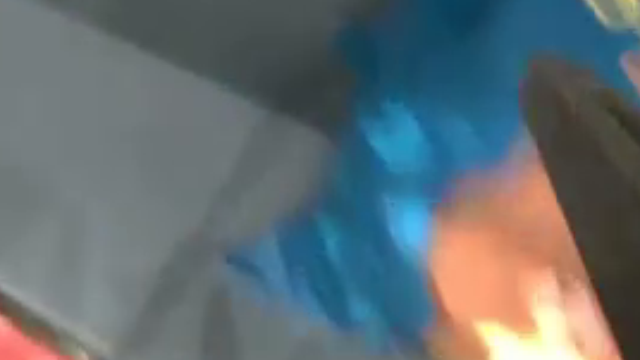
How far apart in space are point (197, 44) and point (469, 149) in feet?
0.46

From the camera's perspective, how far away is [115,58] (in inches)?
13.54

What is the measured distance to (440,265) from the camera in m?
0.25

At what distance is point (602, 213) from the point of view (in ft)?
0.35

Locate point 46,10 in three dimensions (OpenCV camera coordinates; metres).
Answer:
(-0.130, -0.081, 0.353)

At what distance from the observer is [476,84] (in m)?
0.29

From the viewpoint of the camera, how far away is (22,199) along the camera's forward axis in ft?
1.00

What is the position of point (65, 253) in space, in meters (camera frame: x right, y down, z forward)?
(-0.099, 0.030, 0.298)

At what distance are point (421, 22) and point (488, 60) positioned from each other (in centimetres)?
4.8

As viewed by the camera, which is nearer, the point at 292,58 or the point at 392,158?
the point at 392,158

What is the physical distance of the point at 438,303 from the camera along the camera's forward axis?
0.25 m

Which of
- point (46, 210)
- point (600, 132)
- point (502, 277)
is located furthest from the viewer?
point (46, 210)

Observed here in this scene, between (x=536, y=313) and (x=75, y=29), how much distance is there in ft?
0.75

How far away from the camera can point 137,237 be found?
1.002 feet

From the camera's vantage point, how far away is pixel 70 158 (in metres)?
0.32

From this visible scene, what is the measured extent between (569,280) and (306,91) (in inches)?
5.63

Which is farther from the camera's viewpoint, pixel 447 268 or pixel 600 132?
pixel 447 268

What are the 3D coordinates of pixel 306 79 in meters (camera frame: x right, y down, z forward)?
(-0.007, -0.045, 0.351)

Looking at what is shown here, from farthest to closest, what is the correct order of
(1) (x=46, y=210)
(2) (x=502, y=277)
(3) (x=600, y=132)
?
(1) (x=46, y=210)
(2) (x=502, y=277)
(3) (x=600, y=132)

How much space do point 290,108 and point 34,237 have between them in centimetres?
12.2

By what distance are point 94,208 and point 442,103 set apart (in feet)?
0.46

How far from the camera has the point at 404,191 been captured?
0.873 ft

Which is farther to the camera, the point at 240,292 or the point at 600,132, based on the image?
the point at 240,292
